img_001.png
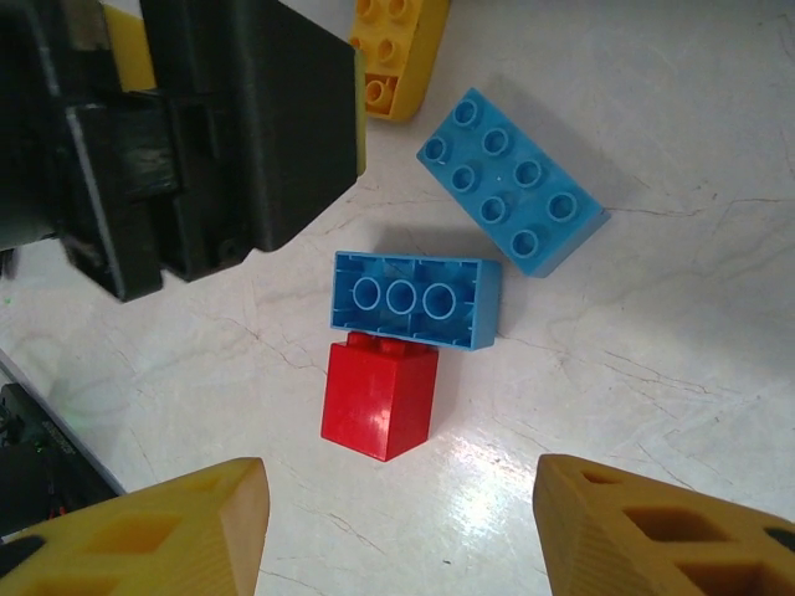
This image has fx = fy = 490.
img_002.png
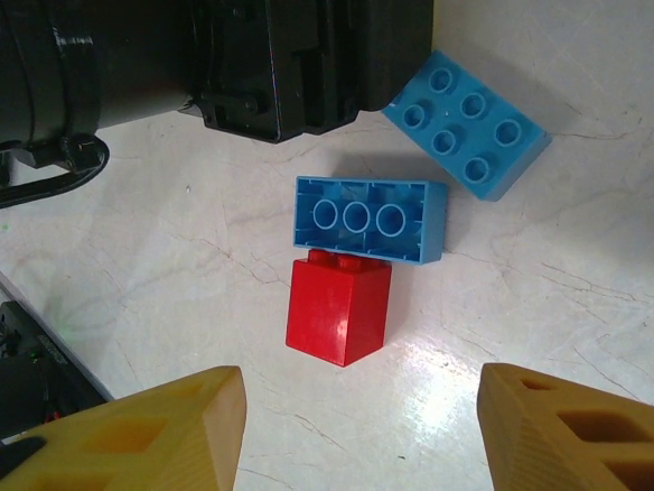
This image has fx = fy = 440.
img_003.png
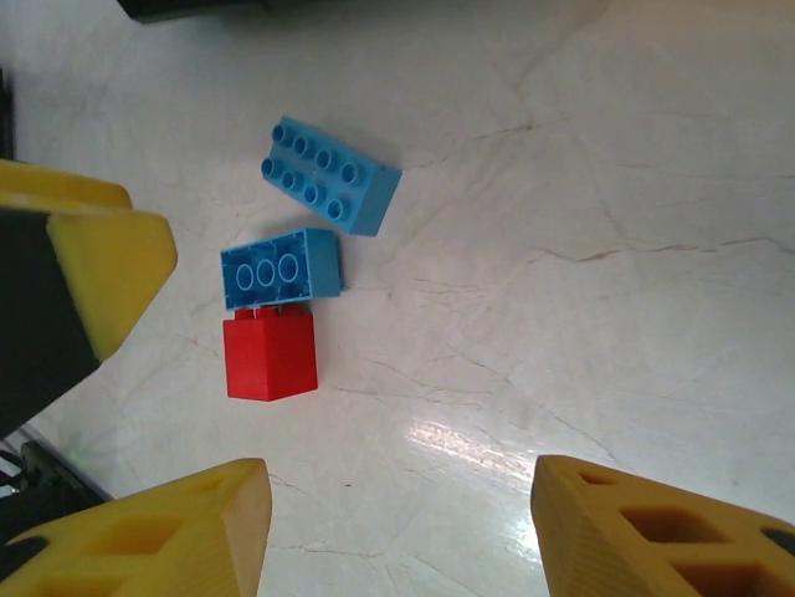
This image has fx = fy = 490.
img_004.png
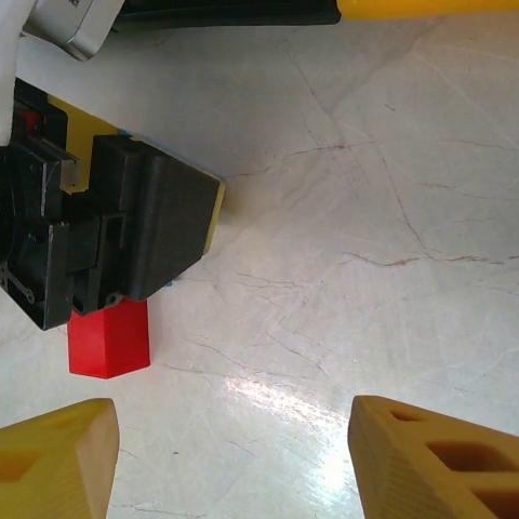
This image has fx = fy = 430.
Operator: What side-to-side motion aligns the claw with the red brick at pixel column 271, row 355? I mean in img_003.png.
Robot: 58 millimeters to the left
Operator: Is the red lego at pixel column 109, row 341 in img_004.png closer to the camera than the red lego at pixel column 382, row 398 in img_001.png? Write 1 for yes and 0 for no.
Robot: 0
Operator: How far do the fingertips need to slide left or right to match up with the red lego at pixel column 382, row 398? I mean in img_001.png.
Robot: 5 millimeters to the left
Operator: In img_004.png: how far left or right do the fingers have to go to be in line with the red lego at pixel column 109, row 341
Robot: 62 millimeters to the left
